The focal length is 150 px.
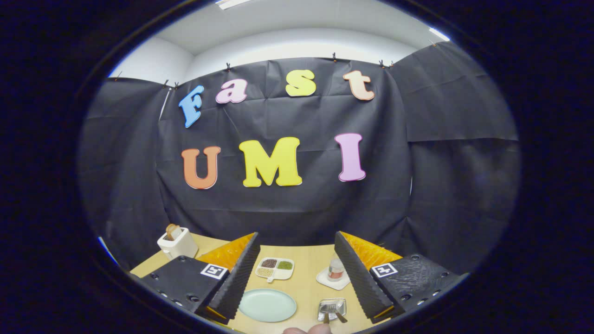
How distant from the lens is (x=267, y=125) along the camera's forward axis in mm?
763

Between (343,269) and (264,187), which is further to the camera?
(264,187)

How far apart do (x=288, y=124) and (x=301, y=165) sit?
0.871ft

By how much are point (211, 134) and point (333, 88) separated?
0.80 metres

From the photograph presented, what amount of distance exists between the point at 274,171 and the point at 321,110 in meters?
0.47

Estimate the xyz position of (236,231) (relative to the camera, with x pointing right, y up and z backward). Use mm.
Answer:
(-395, -438, -782)

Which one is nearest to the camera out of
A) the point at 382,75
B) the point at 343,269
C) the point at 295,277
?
the point at 343,269

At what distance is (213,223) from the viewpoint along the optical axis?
773 mm

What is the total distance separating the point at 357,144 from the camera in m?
0.77

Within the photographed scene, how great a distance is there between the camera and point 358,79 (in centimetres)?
74.6

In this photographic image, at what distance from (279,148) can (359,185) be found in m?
0.50

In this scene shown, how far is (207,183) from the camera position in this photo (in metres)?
0.76

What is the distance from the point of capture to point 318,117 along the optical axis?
2.519 feet

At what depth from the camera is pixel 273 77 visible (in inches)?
29.58

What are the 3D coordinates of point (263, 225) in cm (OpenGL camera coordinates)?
(-21.9, -37.2, -78.7)

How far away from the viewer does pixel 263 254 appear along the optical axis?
0.61 meters

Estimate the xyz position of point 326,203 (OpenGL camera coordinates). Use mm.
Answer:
(135, -216, -792)

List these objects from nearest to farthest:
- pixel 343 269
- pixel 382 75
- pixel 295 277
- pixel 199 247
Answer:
pixel 343 269 → pixel 295 277 → pixel 199 247 → pixel 382 75

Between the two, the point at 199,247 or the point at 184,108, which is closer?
the point at 199,247

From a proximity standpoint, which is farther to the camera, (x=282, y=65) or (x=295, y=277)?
(x=282, y=65)

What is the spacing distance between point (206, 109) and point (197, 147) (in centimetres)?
28.9

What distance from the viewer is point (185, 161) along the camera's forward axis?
2.449ft

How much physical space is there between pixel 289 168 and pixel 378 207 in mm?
588
